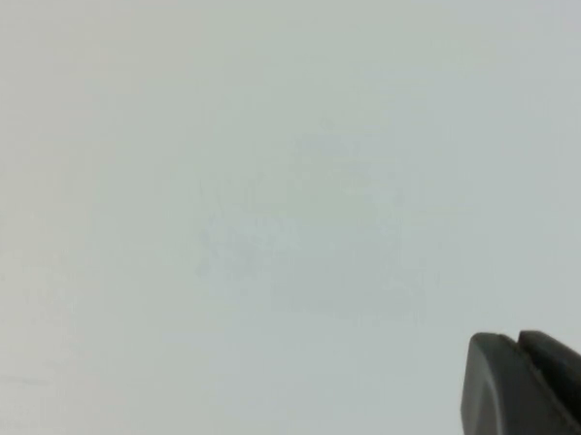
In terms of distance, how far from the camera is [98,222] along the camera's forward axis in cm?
32.2

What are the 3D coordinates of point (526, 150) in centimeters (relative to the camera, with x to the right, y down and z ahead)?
(12.8, -3.7, 32.7)

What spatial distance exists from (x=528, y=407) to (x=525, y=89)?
282 mm

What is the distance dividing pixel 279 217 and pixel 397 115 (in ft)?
0.284

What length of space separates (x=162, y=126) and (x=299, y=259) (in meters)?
0.105

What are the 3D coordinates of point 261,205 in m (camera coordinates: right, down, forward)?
(-0.016, -0.007, 0.322)

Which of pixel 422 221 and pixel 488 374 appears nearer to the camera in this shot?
pixel 488 374

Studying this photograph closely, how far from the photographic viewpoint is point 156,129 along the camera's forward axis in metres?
0.326

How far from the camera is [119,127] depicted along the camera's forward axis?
0.326 metres

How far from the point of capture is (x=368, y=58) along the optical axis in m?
0.331

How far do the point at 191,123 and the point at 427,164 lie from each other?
0.432 ft

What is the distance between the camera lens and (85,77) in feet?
1.080

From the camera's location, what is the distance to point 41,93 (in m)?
0.328

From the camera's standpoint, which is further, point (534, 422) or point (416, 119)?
point (416, 119)

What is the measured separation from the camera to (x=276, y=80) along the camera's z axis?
329 mm

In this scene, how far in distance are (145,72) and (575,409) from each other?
0.959ft

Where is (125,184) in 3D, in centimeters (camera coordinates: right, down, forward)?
(-9.0, -1.8, 32.3)

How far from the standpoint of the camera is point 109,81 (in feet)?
1.079

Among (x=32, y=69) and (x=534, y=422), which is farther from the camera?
(x=32, y=69)

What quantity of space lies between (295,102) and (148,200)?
9.8cm

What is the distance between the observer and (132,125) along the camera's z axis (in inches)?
12.85
